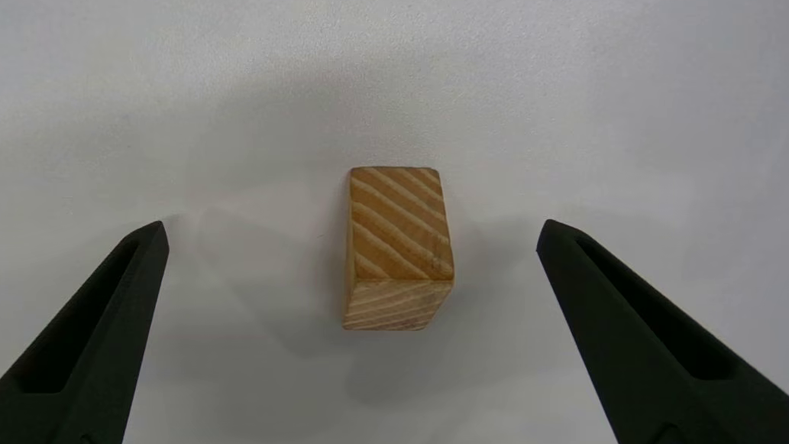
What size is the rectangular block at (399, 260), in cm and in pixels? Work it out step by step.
True size: about 4.6 cm
Edge pixels: (397, 329), (403, 167)
Size in the image = sqrt((403 - 397)^2 + (329 - 167)^2) = 162 px
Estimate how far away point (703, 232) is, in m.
0.147
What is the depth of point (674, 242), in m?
0.147
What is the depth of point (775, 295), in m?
0.154
